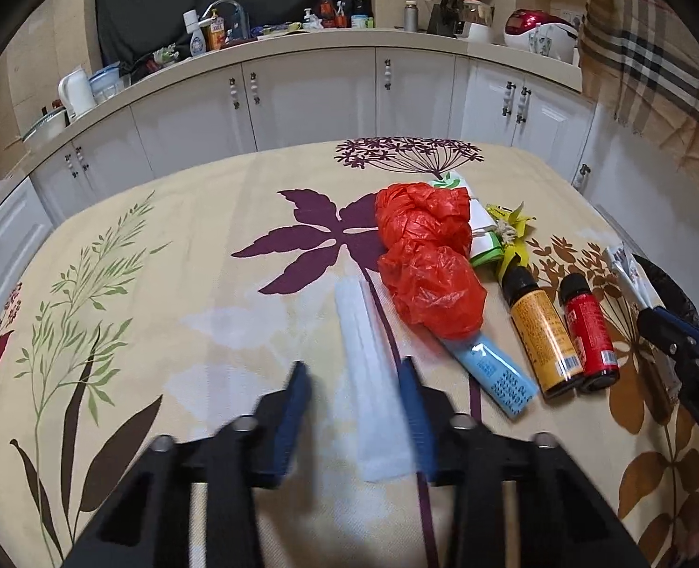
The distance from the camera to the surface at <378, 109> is 89.7 cm.
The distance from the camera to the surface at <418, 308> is 11.8 cm.
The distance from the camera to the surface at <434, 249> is 12.8 cm.
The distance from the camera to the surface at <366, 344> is 13.5 cm.
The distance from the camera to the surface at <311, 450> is 10.4 cm.
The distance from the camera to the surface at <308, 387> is 11.9 cm.
